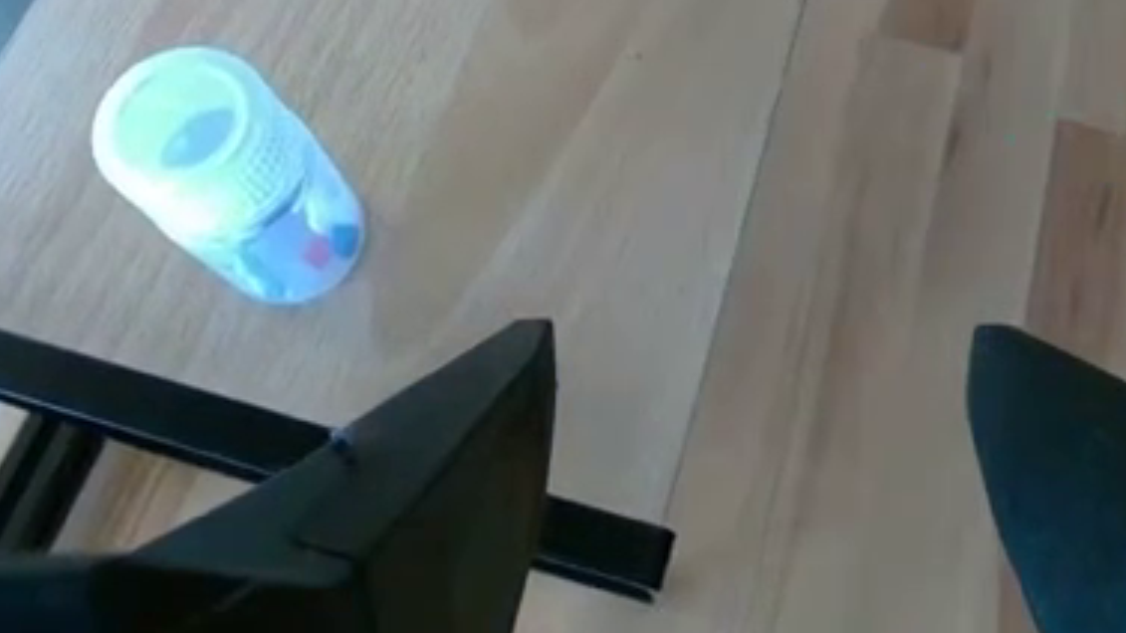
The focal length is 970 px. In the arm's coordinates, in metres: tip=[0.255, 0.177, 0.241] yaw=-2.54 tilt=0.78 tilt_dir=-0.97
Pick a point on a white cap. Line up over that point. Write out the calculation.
White cap: pixel (198, 147)
Where the gripper would land: (723, 559)
Offset right in the image ≈ -0.098 m
Offset up in the image ≈ 0.052 m
Image right, in the arm's axes = (cos(yaw), sin(yaw)) = (cos(-2.54), sin(-2.54)) = (-0.824, -0.566)
Image up, in the arm's axes = (-sin(yaw), cos(yaw)) = (0.566, -0.824)
Move = offset right × image right + offset up × image up = -0.098 × (-0.824, -0.566) + 0.052 × (0.566, -0.824) = (0.110, 0.013) m
Target = tip + move = (0.255, 0.177) + (0.110, 0.013) = (0.365, 0.190) m
Distance to move = √(0.110² + 0.013²) = 0.111 m
Lined up already (within 0.02 m)? 0.111 ≥ 0.02, so no
